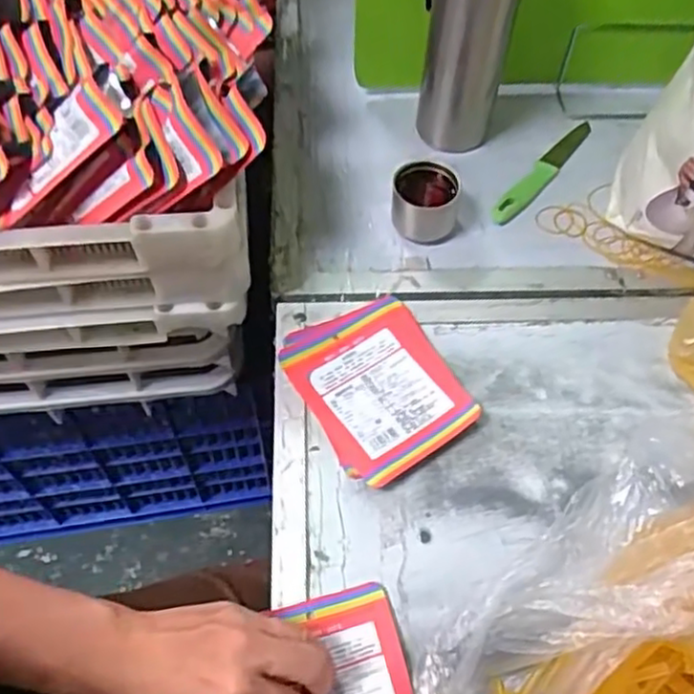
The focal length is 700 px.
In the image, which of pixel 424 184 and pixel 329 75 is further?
pixel 329 75

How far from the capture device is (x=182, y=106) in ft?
1.751

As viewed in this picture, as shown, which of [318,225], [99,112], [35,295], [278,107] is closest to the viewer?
[99,112]

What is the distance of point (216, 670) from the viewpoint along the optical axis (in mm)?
388

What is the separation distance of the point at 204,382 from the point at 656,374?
463mm

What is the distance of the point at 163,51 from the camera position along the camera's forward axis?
58.4 centimetres

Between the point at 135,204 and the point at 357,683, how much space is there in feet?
1.238

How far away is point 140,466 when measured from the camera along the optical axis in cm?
100.9

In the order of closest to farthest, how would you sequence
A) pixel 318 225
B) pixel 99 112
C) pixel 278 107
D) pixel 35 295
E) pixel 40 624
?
pixel 40 624
pixel 99 112
pixel 35 295
pixel 318 225
pixel 278 107

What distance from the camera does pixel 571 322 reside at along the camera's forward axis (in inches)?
24.55

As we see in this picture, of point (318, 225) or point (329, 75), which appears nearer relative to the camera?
point (318, 225)

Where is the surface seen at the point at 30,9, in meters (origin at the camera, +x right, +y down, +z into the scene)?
(-0.264, -0.282, 0.615)

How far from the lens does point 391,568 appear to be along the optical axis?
0.506 meters

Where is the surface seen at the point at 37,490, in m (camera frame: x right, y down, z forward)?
(-0.442, 0.207, 1.009)

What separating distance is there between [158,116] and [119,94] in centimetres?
4.7

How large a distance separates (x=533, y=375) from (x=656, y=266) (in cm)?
17.5

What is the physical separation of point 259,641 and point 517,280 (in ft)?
1.304

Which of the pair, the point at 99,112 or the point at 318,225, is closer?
the point at 99,112

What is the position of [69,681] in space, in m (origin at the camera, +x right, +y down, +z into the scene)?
(-0.154, 0.185, 0.384)

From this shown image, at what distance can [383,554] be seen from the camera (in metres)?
0.513

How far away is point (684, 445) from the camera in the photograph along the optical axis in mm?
544

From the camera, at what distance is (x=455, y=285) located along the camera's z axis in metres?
0.642

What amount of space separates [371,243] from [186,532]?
698 millimetres
